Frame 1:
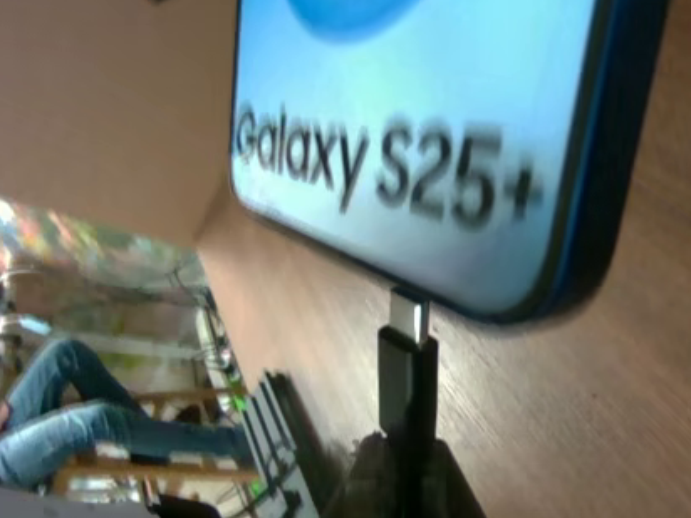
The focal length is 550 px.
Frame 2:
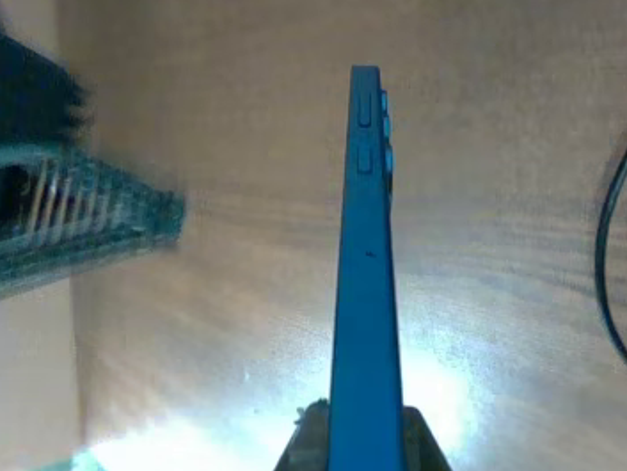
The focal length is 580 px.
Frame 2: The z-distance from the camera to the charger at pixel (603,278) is 9 in.
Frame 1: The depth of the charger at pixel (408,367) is 3 in.
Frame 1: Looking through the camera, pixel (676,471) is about 10 in away.
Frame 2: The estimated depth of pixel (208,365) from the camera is 22 in.
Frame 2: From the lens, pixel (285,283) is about 17 in away.
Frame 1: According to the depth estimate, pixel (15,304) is 92 in from the camera.
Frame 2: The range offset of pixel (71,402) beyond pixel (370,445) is 32 in.
